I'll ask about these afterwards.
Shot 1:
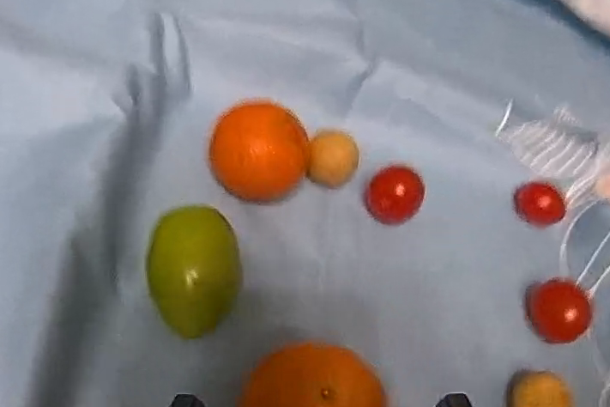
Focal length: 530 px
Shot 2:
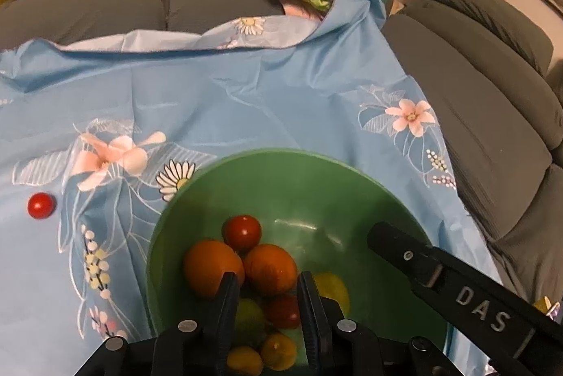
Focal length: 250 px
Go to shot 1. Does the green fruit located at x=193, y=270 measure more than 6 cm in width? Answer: No
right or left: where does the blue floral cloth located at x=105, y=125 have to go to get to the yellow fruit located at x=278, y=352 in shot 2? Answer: Right
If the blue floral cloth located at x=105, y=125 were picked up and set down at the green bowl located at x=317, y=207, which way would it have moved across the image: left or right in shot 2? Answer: Right
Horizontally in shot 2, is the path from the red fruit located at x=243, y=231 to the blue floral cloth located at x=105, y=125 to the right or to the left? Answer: Left
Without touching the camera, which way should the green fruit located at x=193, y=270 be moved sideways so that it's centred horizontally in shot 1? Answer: Right
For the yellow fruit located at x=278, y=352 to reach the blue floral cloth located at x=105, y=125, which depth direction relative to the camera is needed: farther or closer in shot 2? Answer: Farther
